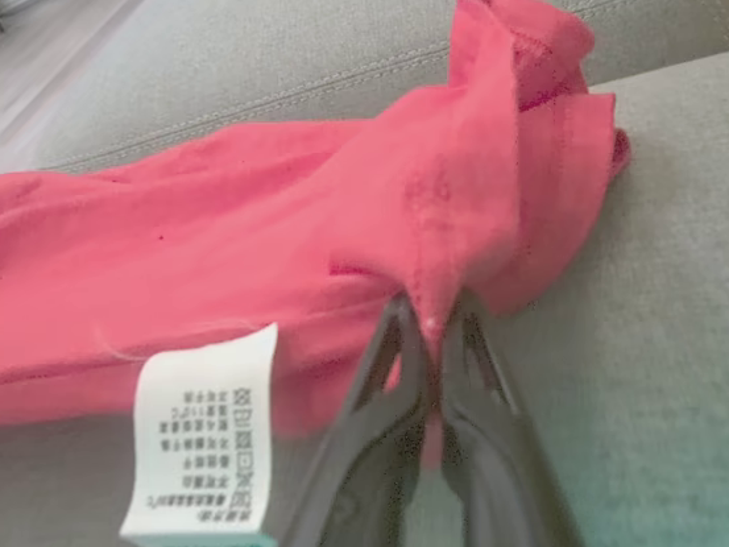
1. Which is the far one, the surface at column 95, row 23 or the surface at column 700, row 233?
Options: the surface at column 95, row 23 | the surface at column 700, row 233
the surface at column 95, row 23
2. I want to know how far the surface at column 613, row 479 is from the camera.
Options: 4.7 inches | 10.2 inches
4.7 inches
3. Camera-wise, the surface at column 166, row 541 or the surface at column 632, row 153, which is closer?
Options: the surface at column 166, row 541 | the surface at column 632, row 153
the surface at column 166, row 541
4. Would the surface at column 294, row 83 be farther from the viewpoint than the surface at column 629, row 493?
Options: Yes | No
Yes
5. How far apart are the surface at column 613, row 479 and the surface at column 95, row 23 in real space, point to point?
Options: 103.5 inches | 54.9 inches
103.5 inches
